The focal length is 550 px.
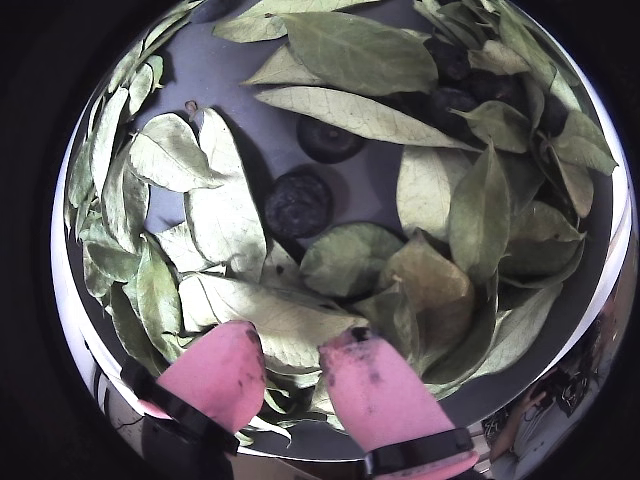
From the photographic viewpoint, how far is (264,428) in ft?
0.44

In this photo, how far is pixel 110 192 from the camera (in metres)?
0.13

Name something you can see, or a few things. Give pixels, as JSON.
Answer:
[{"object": "bowl", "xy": [200, 60]}, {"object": "leaves", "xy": [351, 114]}]

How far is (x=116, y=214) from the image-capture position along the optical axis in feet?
0.44

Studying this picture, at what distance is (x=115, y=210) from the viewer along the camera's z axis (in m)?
0.13
